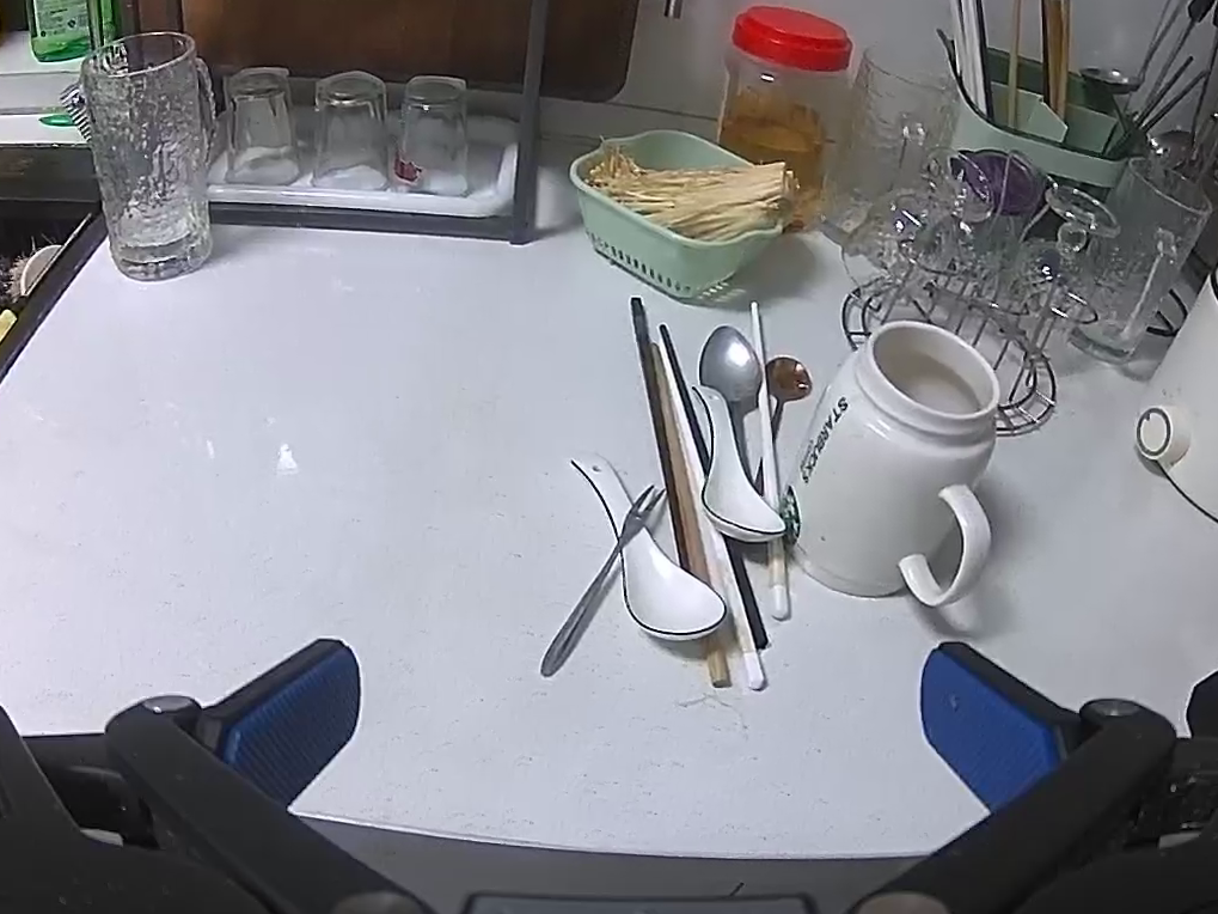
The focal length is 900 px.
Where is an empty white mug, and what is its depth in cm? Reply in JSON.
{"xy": [895, 475], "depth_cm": 40.1}
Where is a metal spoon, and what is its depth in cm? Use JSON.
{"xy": [727, 367], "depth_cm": 54.7}
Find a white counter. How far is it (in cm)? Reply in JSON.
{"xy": [286, 469], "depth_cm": 45.7}
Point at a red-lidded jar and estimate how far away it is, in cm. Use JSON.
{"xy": [782, 86], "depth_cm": 62.9}
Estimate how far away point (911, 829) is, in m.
0.37
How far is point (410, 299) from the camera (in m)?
0.57
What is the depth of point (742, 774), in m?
0.38
